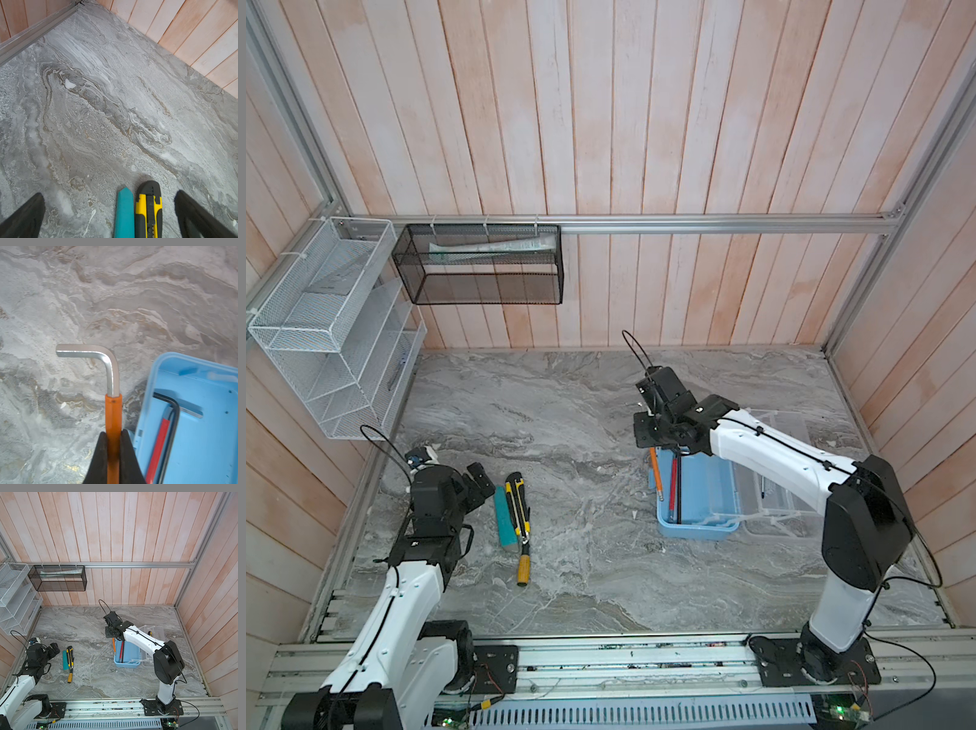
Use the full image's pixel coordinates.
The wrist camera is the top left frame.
left-right and up-down from the gripper axis to the utility knife at pixel (149, 206) ... 2.3 in to the right, then 3.8 in down.
tool tip to the utility knife at pixel (149, 206) along axis ... 2.3 in.
